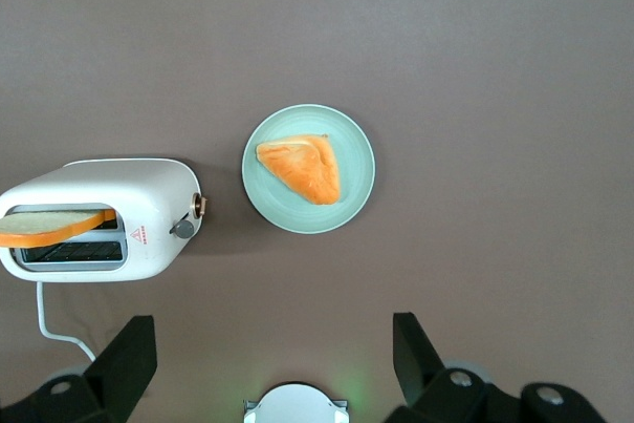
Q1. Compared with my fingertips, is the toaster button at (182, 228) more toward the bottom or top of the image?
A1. Top

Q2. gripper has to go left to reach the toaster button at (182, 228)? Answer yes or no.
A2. Yes

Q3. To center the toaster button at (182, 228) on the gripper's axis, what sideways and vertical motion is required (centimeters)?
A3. Left by 14.2 cm / down by 6.1 cm

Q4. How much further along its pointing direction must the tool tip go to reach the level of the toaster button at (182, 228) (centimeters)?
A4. Around 34.3 cm

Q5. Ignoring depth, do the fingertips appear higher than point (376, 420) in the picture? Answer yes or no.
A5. Yes

